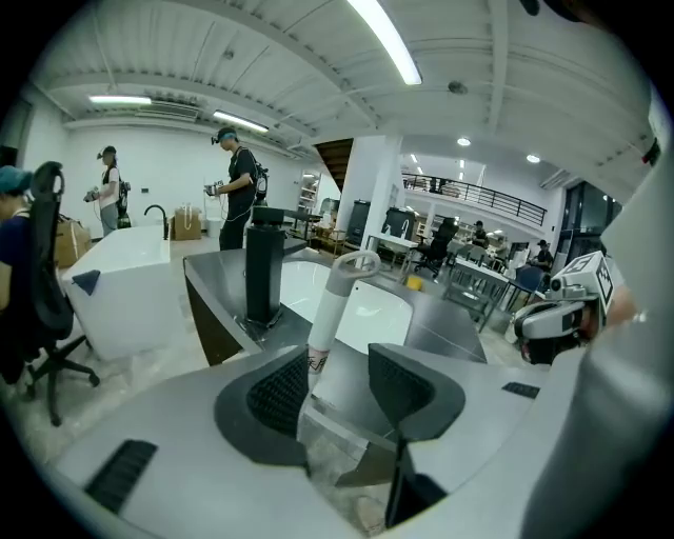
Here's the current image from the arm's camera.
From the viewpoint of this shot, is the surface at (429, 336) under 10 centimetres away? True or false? False
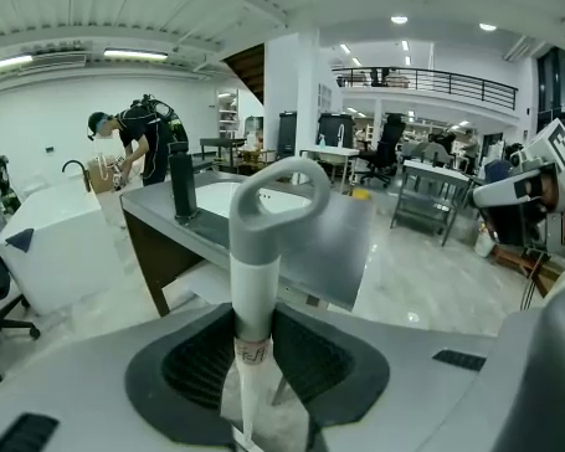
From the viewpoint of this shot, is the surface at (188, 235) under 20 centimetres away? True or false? False
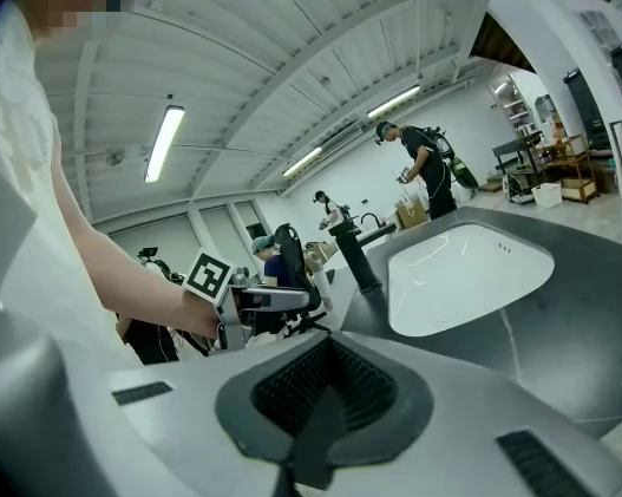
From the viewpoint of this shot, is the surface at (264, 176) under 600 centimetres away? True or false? True
